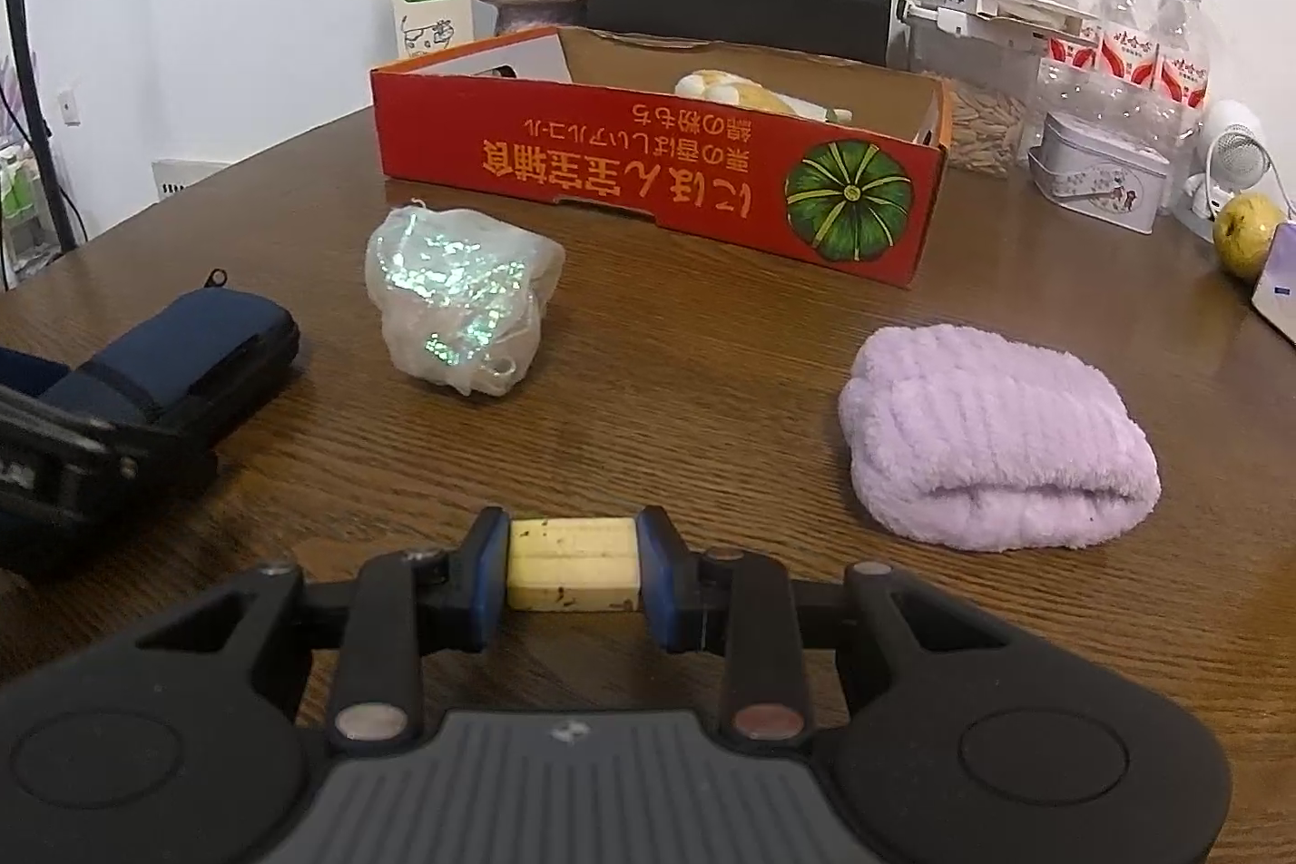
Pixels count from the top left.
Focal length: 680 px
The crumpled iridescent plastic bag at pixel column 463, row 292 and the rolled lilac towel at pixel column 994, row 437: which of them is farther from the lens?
The crumpled iridescent plastic bag is farther.
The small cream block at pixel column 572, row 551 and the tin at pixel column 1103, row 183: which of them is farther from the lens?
The tin is farther.
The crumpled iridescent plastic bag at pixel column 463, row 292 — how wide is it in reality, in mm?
I'd put it at 57mm.
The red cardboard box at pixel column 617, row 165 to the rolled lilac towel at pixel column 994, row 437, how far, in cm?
About 23.3cm apart.
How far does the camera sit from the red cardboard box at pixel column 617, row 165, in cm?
About 32.8cm from the camera.
